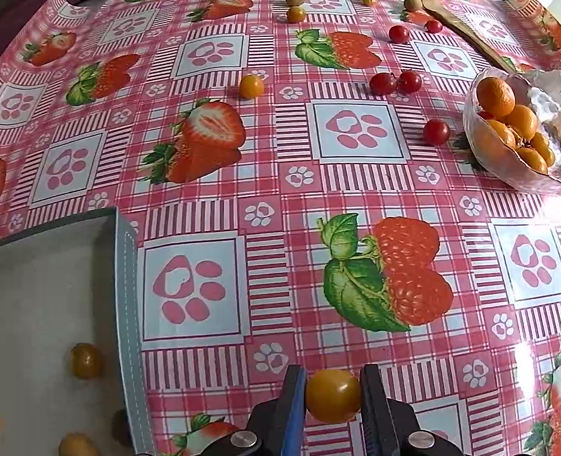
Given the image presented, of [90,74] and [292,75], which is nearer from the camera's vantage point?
[292,75]

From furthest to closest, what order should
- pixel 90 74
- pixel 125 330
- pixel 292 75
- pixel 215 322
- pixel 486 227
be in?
pixel 90 74, pixel 292 75, pixel 486 227, pixel 215 322, pixel 125 330

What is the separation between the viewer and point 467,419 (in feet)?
0.53

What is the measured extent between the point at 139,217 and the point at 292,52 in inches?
8.60

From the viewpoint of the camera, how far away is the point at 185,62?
1.027 feet

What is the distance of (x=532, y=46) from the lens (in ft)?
1.18

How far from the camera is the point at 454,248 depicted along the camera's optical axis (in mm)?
215

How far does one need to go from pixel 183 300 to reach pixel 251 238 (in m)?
0.06

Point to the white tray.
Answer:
(28, 296)

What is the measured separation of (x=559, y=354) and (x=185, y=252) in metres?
0.28

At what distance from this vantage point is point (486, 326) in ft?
0.62

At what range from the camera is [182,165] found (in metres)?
0.25

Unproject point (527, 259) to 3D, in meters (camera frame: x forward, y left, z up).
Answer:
(0.210, -0.188, -0.017)

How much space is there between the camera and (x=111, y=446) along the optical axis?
158mm

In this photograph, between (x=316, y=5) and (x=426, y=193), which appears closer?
(x=426, y=193)

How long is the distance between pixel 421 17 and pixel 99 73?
1.324 feet

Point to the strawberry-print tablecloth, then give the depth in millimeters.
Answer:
[364, 175], 242 millimeters

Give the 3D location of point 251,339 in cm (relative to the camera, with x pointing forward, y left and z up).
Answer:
(19.2, 1.8, -6.5)

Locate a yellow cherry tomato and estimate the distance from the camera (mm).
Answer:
[333, 395], 100 mm

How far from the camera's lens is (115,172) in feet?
0.83
